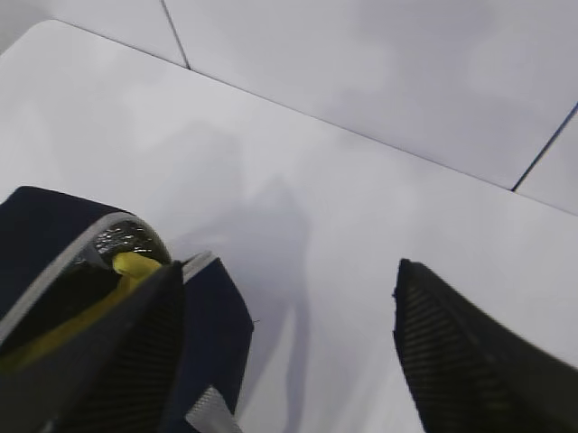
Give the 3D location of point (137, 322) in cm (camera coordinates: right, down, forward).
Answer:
(-3.0, 2.4, 8.8)

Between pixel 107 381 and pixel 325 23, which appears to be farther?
pixel 325 23

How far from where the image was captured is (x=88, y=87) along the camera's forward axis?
1.871ft

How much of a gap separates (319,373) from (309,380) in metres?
0.010

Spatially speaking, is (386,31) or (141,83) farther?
(141,83)

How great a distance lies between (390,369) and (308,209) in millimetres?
169

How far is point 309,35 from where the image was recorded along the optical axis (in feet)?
1.362

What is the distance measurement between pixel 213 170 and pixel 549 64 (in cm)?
32.6

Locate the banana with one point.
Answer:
(135, 264)

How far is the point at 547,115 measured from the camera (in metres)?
0.352

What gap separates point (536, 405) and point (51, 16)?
0.759 m

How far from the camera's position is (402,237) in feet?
1.419

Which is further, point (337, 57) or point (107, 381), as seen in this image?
point (337, 57)

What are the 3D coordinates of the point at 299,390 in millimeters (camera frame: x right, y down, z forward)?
(7, 161, 378)

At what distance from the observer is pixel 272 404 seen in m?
0.375

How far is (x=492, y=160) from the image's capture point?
1.393ft

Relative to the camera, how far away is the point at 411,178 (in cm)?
46.2

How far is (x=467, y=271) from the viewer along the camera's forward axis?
1.350 feet
